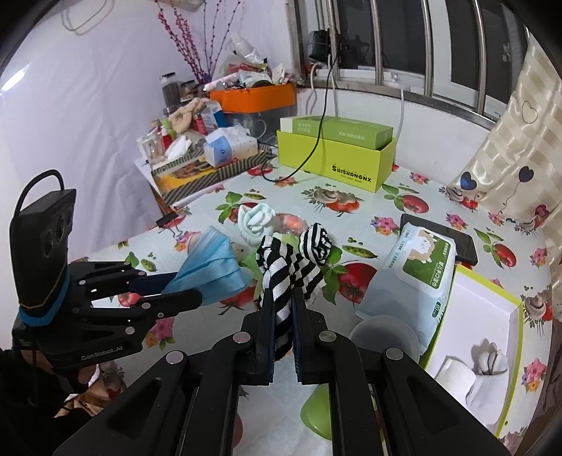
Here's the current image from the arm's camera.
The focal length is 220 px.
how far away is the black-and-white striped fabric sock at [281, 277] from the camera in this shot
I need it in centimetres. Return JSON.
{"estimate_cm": 11.1}
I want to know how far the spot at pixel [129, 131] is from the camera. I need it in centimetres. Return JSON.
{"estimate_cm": 78.1}
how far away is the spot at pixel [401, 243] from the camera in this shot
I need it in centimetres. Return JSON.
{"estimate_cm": 23.0}
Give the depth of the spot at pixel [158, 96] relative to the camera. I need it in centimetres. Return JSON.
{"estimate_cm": 77.1}
